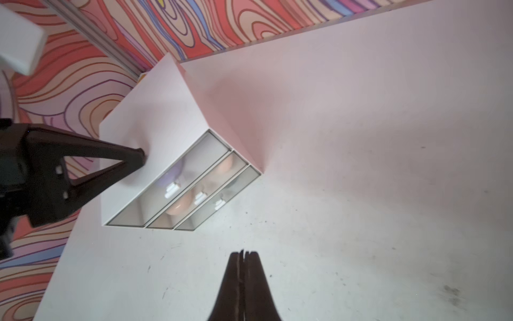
What's the forward offset of the purple earphone case at column 170, row 178 from the fingertips along the tool axis, in centimeters? Round it. 11
How far apart sideways are the gripper tips and the purple earphone case at column 170, row 178, and in what direction, in centimeters? Round it. Use signs: + is left. 9
